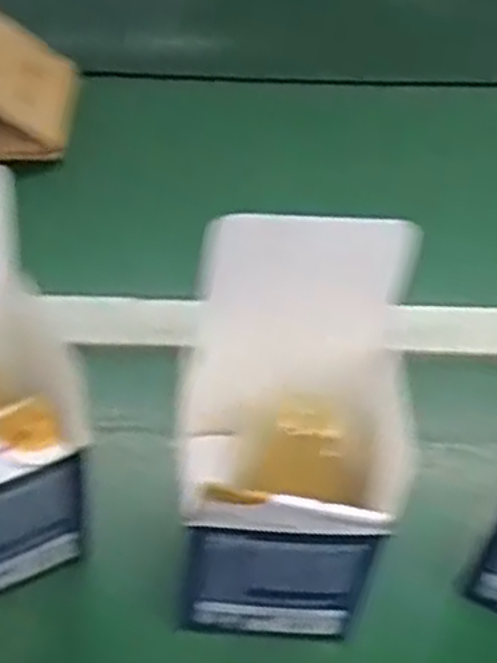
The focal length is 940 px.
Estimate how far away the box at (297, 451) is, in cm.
40.3
